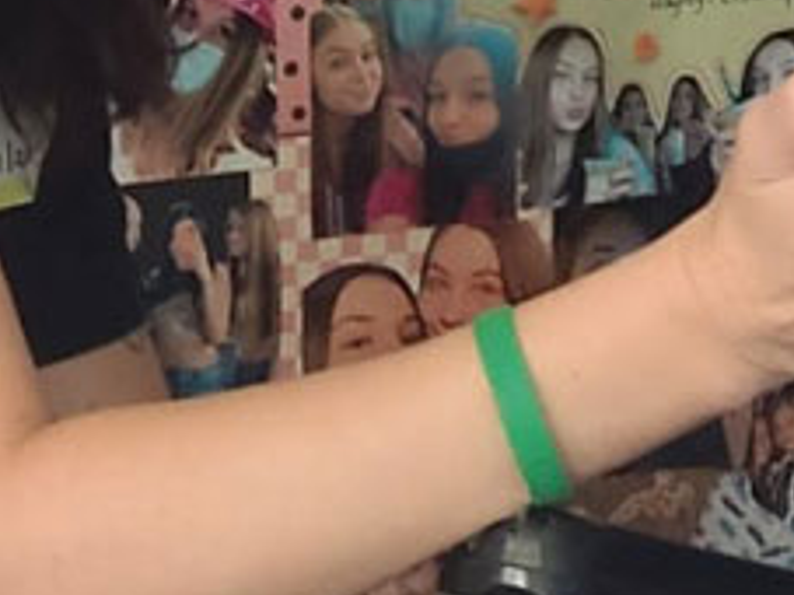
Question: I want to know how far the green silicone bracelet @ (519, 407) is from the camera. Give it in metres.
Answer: 1.283 metres

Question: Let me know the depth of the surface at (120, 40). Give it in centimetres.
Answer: 156.8 centimetres

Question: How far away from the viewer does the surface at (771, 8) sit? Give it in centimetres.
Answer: 178.2 centimetres

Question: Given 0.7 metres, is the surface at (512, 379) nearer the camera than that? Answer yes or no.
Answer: no

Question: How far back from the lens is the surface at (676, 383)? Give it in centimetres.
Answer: 129.9 centimetres

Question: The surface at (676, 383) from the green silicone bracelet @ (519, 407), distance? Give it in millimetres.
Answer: 46 millimetres

